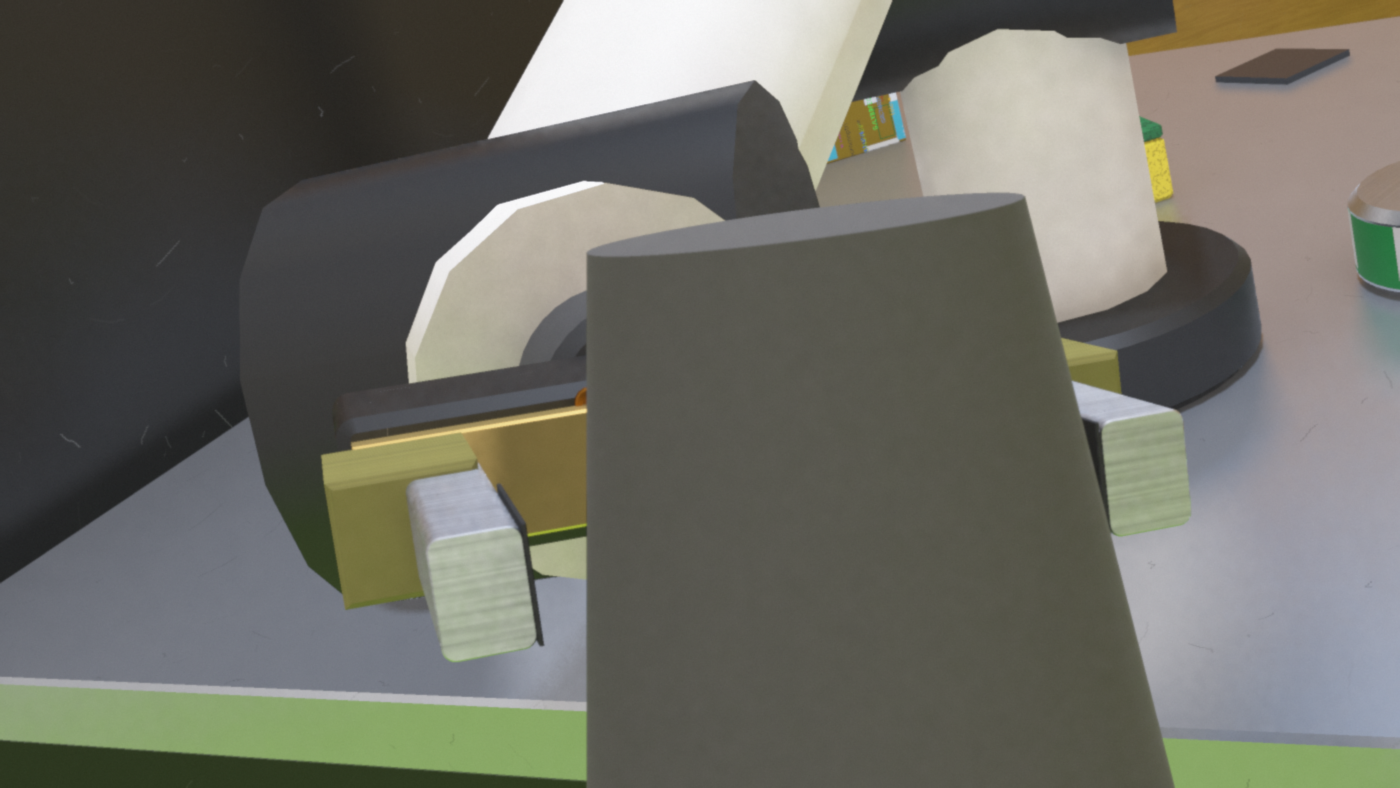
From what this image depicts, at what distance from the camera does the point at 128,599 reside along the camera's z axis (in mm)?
744

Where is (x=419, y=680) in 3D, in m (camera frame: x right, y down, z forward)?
(-0.093, 0.095, 0.609)

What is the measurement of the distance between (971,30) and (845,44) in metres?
0.153

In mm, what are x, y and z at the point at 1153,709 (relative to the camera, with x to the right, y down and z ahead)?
(54, 38, 219)

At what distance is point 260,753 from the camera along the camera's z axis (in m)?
0.648

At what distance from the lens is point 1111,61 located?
644 millimetres

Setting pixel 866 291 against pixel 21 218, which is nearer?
pixel 866 291

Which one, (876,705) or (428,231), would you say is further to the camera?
(428,231)

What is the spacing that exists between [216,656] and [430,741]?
11.1cm

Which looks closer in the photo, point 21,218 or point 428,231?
point 428,231

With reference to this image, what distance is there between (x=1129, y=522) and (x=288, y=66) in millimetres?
846

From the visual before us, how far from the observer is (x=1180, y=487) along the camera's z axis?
0.790 feet

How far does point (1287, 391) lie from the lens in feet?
2.109

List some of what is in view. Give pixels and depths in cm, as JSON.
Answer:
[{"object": "tile", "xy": [1282, 66], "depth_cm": 103.2}]

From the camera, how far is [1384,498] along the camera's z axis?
21.84 inches

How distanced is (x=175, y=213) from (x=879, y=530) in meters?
0.803

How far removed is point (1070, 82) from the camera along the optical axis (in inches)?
25.01

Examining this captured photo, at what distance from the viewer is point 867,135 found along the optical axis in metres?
1.107
